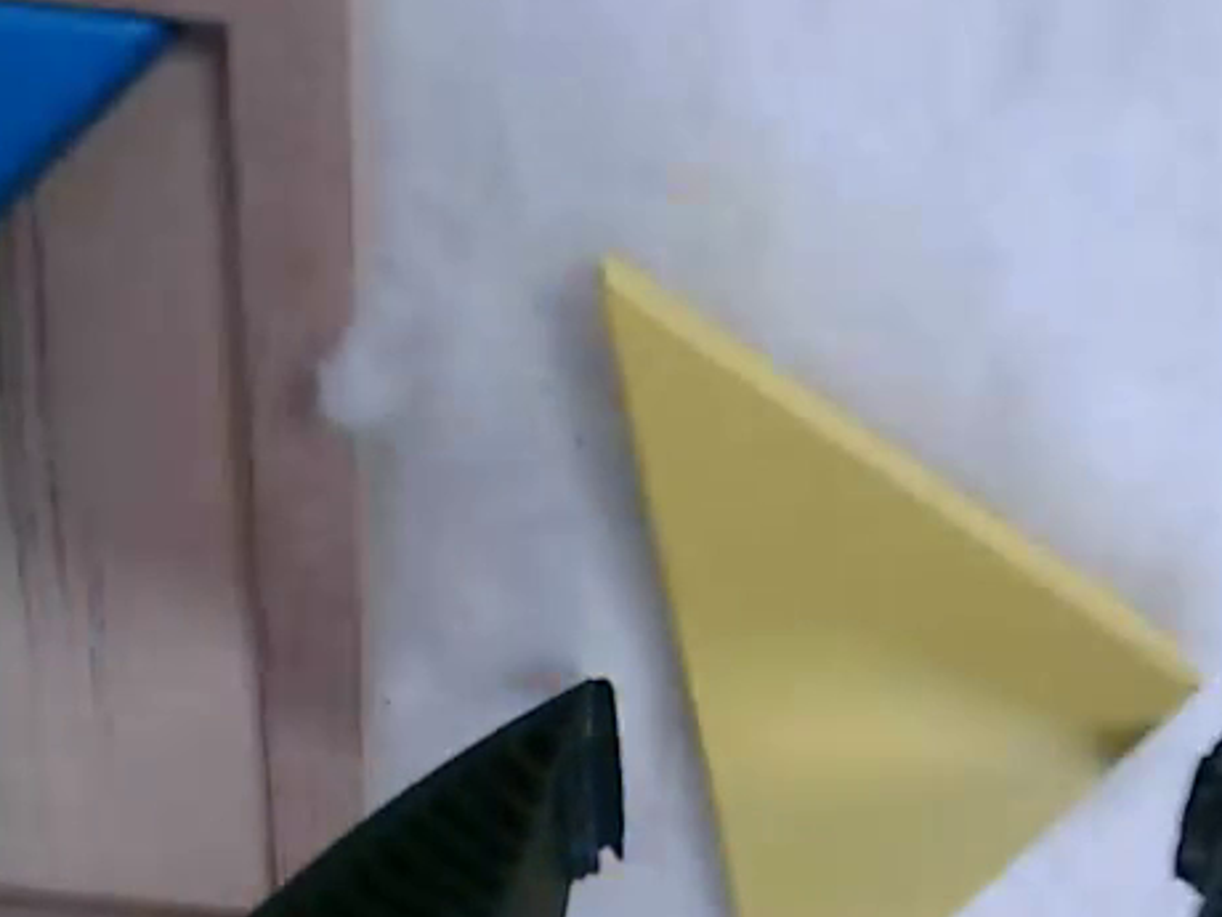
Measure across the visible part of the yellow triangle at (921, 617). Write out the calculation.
Actual size ≈ 4.0 cm
Endpoints: (685, 669), (1095, 579)
Size in the image = √((1095 − 685)² + (669 − 579)²) = 420 px
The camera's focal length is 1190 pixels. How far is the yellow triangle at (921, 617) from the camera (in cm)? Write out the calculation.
Depth = focal length × actual size ÷ size in the image = 1190 × 4.0 ÷ 420 = 11.3 cm
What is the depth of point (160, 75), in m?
0.10
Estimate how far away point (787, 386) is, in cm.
10.4
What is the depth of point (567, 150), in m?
0.10
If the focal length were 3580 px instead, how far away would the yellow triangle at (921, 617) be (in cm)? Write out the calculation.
Depth = focal length × actual size ÷ size in the image = 3580 × 4.0 ÷ 420 = 34.1 cm
